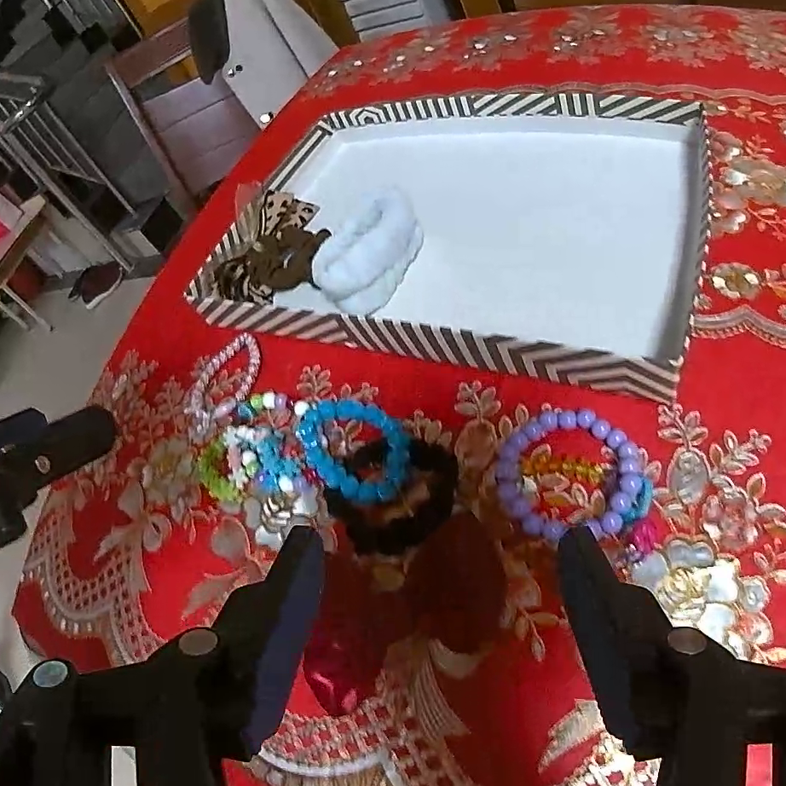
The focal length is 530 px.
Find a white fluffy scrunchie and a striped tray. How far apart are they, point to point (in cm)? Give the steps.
White fluffy scrunchie: pixel (363, 263), depth ≈ 29.2 cm
Striped tray: pixel (580, 121), depth ≈ 34.1 cm
Offset in the image plane ≈ 19.9 cm
Depth offset = 34.1 − 29.2 = 4.9 cm
Straight-line distance = √(offset in the image plane² + depth offset²) = √(19.9² + 4.9²) = 20.5 cm
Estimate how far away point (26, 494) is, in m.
0.122
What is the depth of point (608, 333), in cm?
26.2
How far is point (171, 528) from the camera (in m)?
0.292
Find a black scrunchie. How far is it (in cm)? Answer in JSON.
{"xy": [434, 464], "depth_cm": 25.3}
